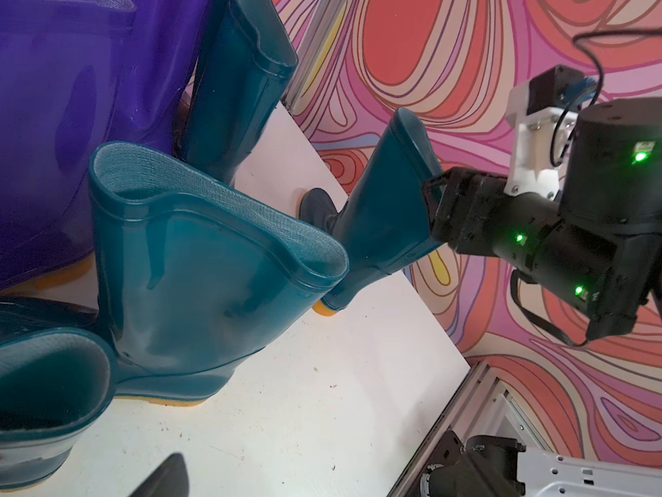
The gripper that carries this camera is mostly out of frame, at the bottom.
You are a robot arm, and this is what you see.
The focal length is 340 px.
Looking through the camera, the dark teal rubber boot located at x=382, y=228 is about 43.1 cm away.
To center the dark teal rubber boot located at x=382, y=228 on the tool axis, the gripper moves 7.8 cm to the right and 5.0 cm down.
